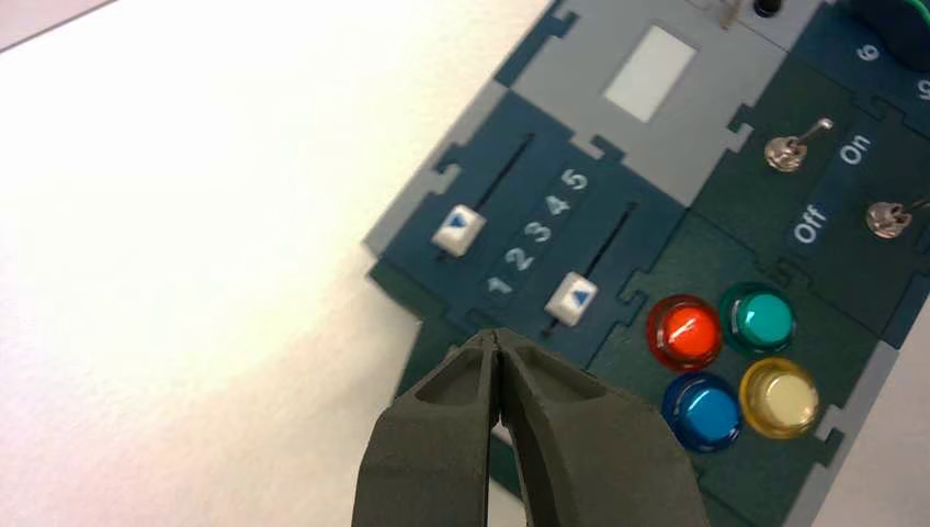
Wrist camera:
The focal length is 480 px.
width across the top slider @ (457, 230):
2.0 centimeters
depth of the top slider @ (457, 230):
19.3 centimeters
